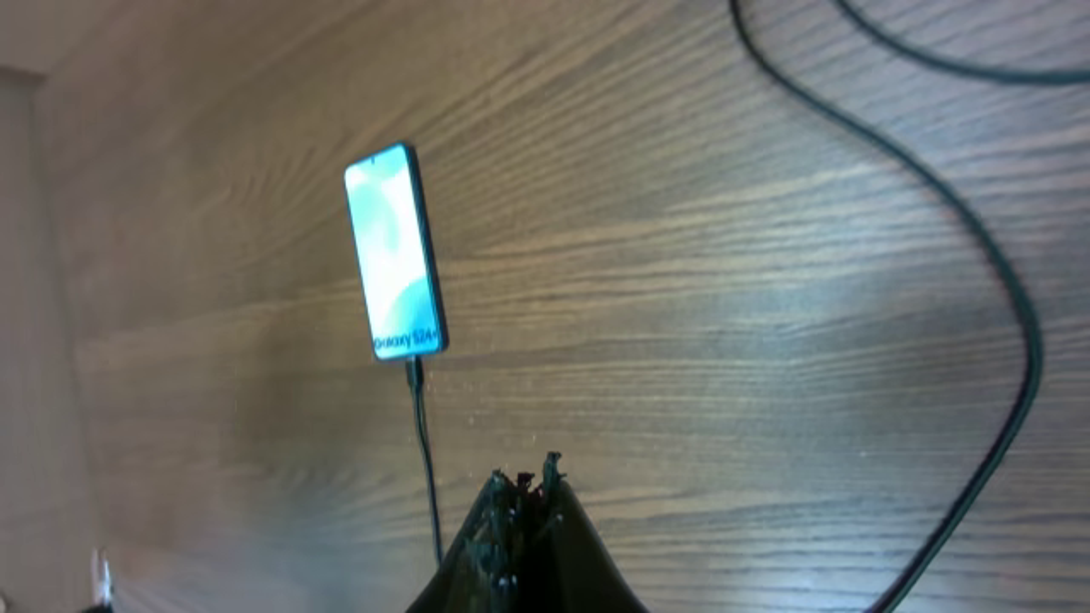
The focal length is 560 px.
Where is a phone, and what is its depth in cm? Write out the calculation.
Location: (387, 215)
Edge pixels: (377, 154), (412, 355)
Apparent size = √((412 - 377)² + (355 - 154)²) = 204 px
Real size ≈ 15.6 cm
Distance from the camera = focal length × real size / apparent size = 560 × 15.6 / 204 = 42.8 cm
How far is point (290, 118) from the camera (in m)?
0.489
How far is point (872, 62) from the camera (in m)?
0.258
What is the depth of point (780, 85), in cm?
27.9
